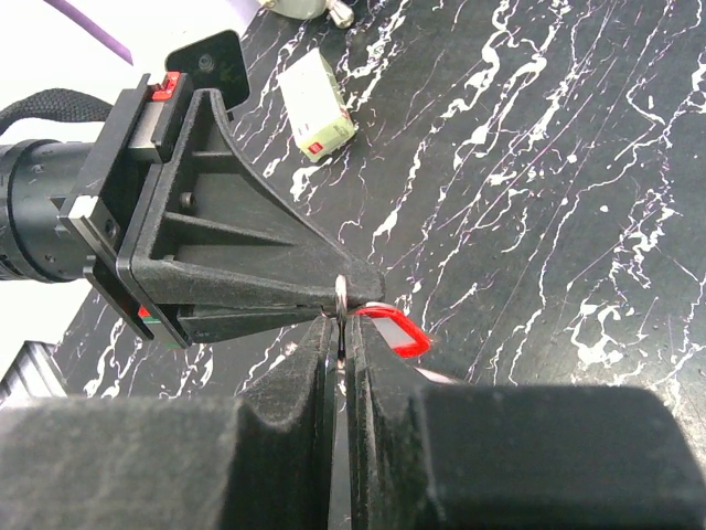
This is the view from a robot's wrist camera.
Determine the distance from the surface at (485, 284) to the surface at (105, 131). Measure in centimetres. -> 26 cm.
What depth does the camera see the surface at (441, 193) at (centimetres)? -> 37 cm.
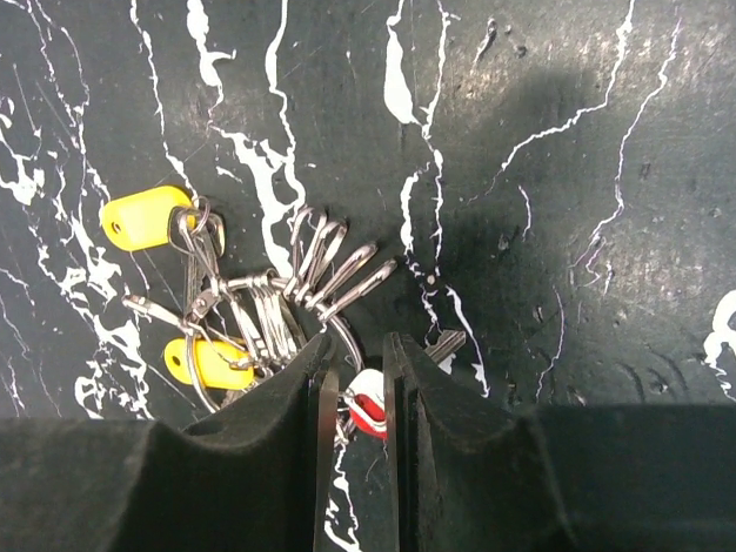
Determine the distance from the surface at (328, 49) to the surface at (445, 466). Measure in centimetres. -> 13 cm.
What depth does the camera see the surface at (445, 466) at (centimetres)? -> 6 cm.
